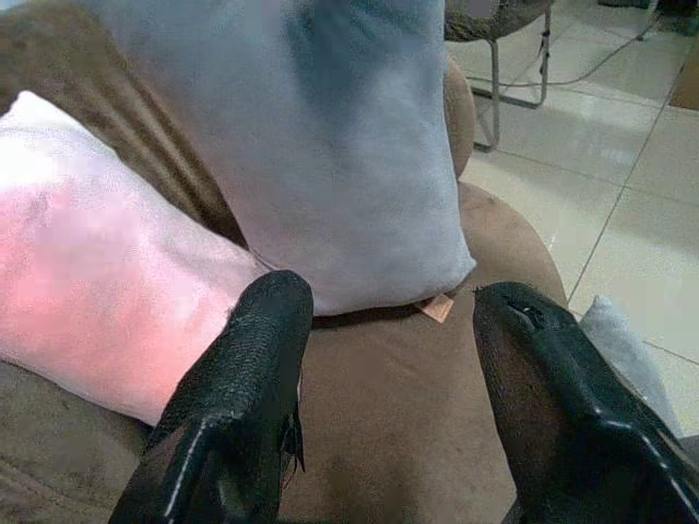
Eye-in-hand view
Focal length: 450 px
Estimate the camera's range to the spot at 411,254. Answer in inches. 18.2
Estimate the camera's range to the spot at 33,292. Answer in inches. 13.3
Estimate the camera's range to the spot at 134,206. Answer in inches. 17.3
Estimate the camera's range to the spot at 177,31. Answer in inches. 12.0
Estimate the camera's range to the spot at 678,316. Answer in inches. 38.4
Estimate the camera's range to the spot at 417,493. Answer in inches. 17.4
